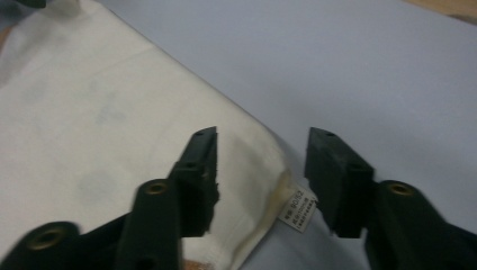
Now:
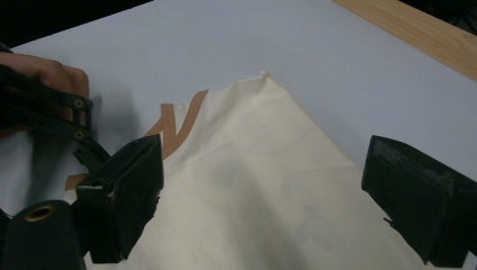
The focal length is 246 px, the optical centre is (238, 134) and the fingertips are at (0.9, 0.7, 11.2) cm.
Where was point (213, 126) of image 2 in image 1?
[26, 54]
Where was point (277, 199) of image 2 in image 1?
[83, 97]
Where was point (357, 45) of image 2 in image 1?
out of view
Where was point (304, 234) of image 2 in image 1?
[103, 117]
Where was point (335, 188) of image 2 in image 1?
[135, 70]
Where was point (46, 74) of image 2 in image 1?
out of view
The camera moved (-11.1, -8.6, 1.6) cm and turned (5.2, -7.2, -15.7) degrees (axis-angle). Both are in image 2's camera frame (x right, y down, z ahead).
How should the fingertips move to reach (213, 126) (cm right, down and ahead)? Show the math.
Match in image 1: (26, 54)
Lens distortion: small
Without the rotation = (26, 54) rotated by (-5.2, 7.2, 15.7) degrees = (102, 40)
Disparity in x = 102 - 213 = -111 px
Pixels from centre = 102 - 238 = -136 px
Depth = (focal length × move right - pixels from centre × move ahead) / disparity = (246 × (-11.1) - (-136) × 1.6) / (-111) = (-2730.6 - (-217.6)) / (-111) = -2513 / (-111) = 22.6 cm
Right of the camera = (x - centre x) × depth / focal length = (213 - 238) × 22.6 / 246 = -2.3 cm
Down from the camera = (y - centre y) × depth / focal length = (126 - 134) × 22.6 / 246 = -0.7 cm
From the fingertips = (right, down, depth) - fingertips = (-2.3, -0.7, 22.6) - (0.9, 0.7, 11.2) = (-3.2, -1.4, 11.4) cm
If I closed now, would that point be between the fingertips? no
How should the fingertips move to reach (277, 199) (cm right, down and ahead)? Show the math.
Match in image 1: (83, 97)
Lens distortion: small
Without the rotation = (83, 97) rotated by (-5.2, 7.2, 15.7) degrees = (136, 88)
Disparity in x = 136 - 277 = -141 px
Pixels from centre = 136 - 238 = -102 px
Depth = (focal length × move right - pixels from centre × move ahead) / disparity = (246 × (-11.1) - (-102) × 1.6) / (-141) = (-2730.6 - (-163.2)) / (-141) = -2567.4 / (-141) = 18.2 cm
Right of the camera = (x - centre x) × depth / focal length = (277 - 238) × 18.2 / 246 = 2.9 cm
Down from the camera = (y - centre y) × depth / focal length = (199 - 134) × 18.2 / 246 = 4.8 cm
From the fingertips = (right, down, depth) - fingertips = (2.9, 4.8, 18.2) - (0.9, 0.7, 11.2) = (2.0, 4.1, 7.0) cm
If I closed now, would that point be between the fingertips? no
